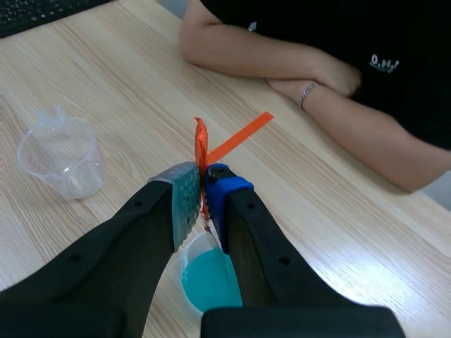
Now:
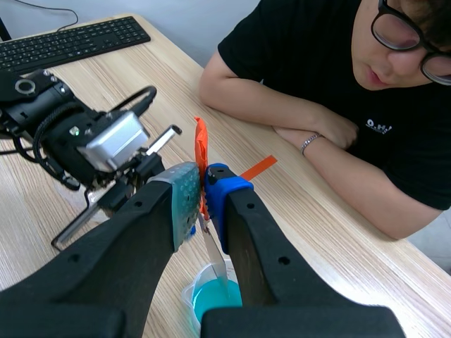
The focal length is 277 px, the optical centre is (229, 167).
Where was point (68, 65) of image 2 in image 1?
[33, 31]
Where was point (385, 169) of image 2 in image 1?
[395, 114]
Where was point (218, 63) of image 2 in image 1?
[197, 8]
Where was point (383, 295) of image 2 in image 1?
[398, 253]
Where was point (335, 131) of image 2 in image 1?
[336, 77]
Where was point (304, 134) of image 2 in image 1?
[301, 83]
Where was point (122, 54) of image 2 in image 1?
[93, 14]
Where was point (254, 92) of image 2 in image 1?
[241, 41]
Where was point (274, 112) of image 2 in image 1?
[266, 61]
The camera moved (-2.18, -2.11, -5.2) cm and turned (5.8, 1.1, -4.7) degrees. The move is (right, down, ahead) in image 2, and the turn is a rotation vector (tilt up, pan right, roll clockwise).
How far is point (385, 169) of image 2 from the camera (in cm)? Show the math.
Match in image 1: (395, 114)
Lens distortion: small
Without the rotation = (395, 114) rotated by (-5.8, -1.1, 4.7) degrees = (389, 156)
Parallax in y = 156 − 169 = -13 px
Pixels from centre = 156 − 167 = -11 px
Depth = (focal length × move down − pixels from centre × move ahead) ÷ parallax = (277 × (-2.11) − (-11) × (-5.2)) ÷ (-13) = (-584.47 − 57.2) ÷ (-13) = -641.67 ÷ (-13) = 49.4 cm
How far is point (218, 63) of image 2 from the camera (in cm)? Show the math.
Match in image 1: (197, 8)
Lens distortion: small
Without the rotation = (197, 8) rotated by (-5.8, -1.1, 4.7) degrees = (205, 41)
Parallax in y = 41 − 63 = -22 px
Pixels from centre = 41 − 167 = -126 px
Depth = (focal length × move down − pixels from centre × move ahead) ÷ parallax = (277 × (-2.11) − (-126) × (-5.2)) ÷ (-22) = (-584.47 − 655.2) ÷ (-22) = -1239.67 ÷ (-22) = 56.3 cm
